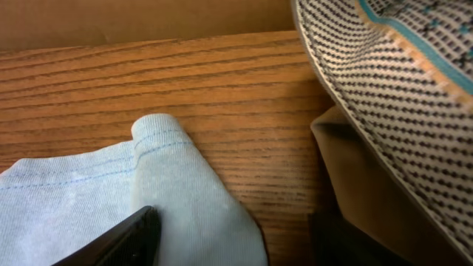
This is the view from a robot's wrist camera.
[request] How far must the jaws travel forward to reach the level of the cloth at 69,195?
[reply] Close to 2.4 centimeters.
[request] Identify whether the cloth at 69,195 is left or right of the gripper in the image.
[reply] My answer: left.
